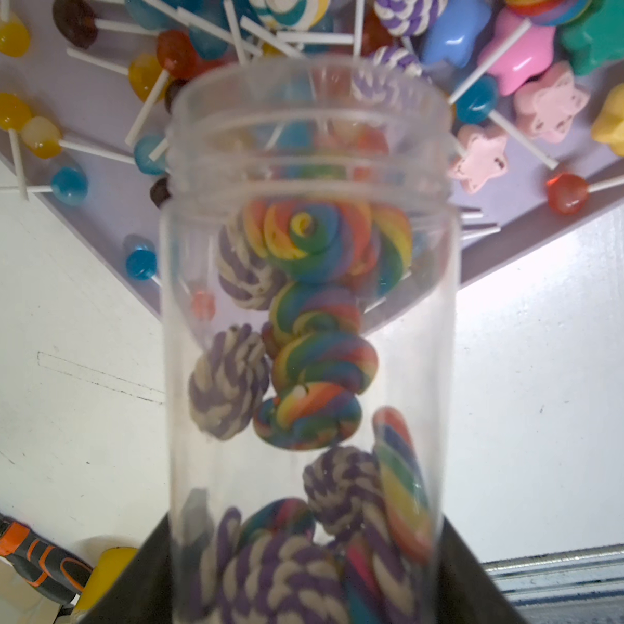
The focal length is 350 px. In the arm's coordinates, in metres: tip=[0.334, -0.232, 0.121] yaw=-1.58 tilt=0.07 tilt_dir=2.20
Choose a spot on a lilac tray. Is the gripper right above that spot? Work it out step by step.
Lilac tray: at (110, 216)
Spot straight below the gripper: (317, 306)
Offset right in the image ≈ -0.102 m
Offset up in the image ≈ 0.045 m
Image right, in the arm's axes = (cos(yaw), sin(yaw)) = (cos(-1.58), sin(-1.58)) = (-0.009, -1.000)
Image up, in the arm's axes = (-sin(yaw), cos(yaw)) = (1.000, -0.009)
Move = offset right × image right + offset up × image up = -0.102 × (-0.009, -1.000) + 0.045 × (1.000, -0.009) = (0.046, 0.102) m
New position = tip + move = (0.334, -0.232) + (0.046, 0.102) = (0.380, -0.130) m
Length of the move = √(0.046² + 0.102²) = 0.112 m
Lined up (within 0.02 m)? 0.112 ≥ 0.02, so no
